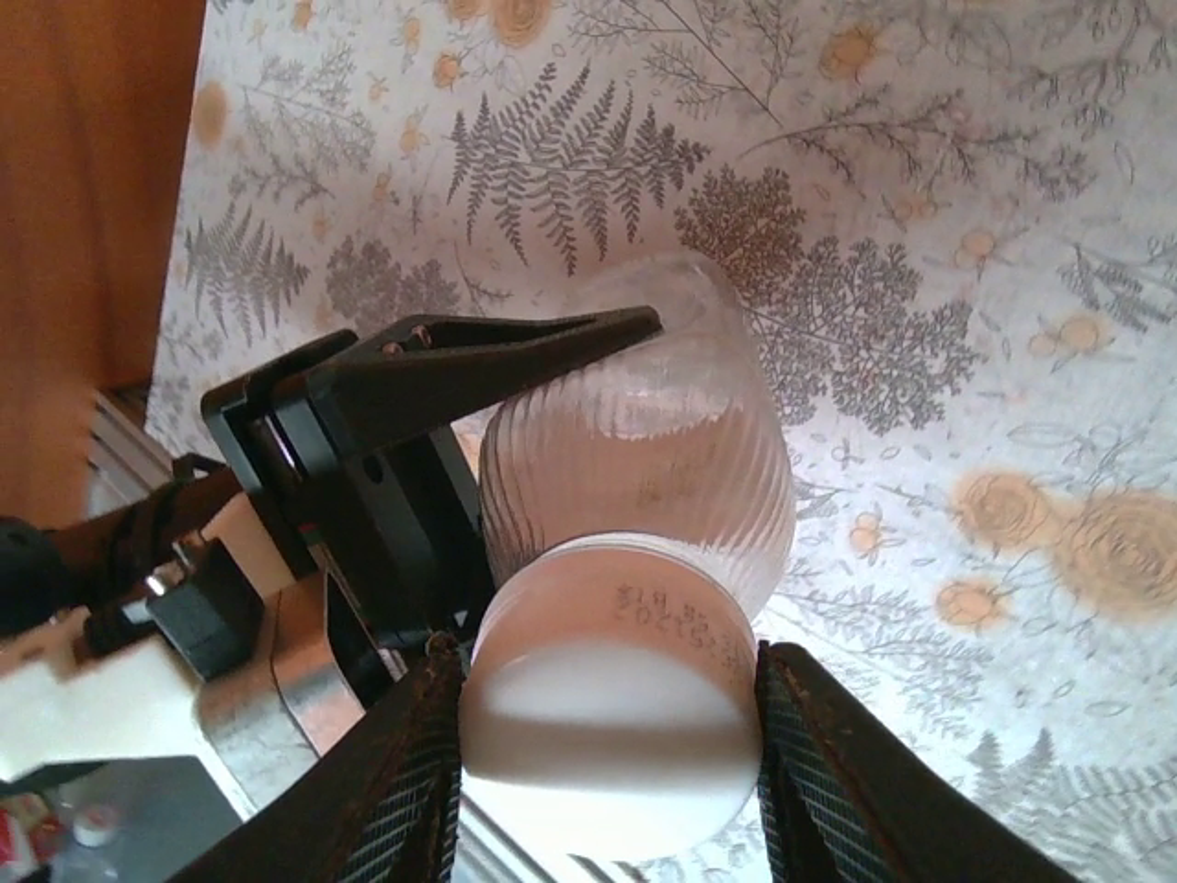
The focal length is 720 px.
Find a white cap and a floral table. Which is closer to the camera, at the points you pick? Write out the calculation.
White cap: at (607, 690), depth ≈ 8.5 cm
Floral table: at (957, 221), depth ≈ 26.5 cm
Compare the depths: 8.5 < 26.5
Closer: white cap
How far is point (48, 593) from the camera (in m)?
0.174
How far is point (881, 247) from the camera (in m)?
0.280
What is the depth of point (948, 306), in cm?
26.9
